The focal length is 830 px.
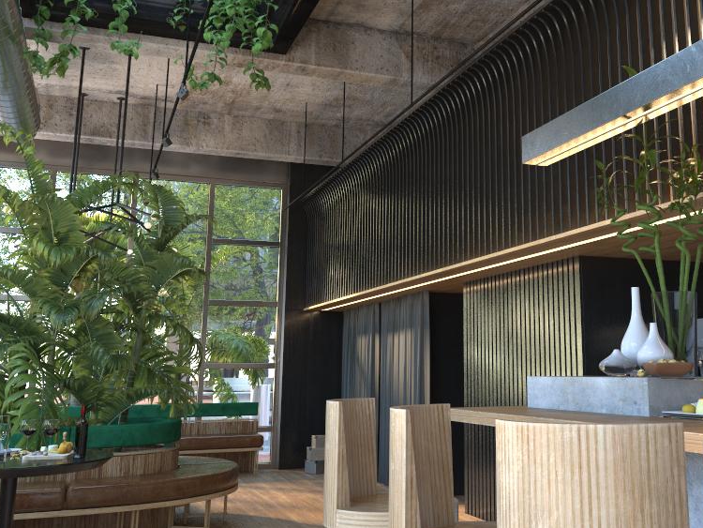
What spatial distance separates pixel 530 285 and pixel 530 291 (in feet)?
0.15

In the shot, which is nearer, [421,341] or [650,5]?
[650,5]

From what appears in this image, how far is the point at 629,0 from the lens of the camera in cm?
443

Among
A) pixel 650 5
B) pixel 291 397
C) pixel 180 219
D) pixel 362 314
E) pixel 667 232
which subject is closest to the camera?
pixel 650 5

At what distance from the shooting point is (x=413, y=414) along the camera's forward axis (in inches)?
115

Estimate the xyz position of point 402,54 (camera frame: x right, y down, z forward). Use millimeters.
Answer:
(481, -2018, 7921)

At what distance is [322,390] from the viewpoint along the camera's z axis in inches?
451

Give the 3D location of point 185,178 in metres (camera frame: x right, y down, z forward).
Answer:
(-2.20, -1.15, 11.41)

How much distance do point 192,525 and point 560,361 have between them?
11.1 feet

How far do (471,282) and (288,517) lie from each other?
2567mm

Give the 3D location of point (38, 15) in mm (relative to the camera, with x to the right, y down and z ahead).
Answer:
(-2389, -1917, 6619)

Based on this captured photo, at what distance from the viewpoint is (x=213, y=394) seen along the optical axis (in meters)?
11.3

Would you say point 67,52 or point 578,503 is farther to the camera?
point 67,52

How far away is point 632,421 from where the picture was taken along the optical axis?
294cm

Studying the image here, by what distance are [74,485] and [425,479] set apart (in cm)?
405

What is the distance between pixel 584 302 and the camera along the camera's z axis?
227 inches

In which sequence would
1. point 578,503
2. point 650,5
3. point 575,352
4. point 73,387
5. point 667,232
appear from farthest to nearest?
point 73,387, point 575,352, point 667,232, point 650,5, point 578,503

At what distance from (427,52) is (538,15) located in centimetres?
288

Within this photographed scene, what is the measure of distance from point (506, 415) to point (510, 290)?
335 cm

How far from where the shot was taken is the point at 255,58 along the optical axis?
24.6 feet

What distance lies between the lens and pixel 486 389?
7176mm

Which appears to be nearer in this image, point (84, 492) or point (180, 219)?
point (84, 492)

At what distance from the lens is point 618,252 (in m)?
5.64
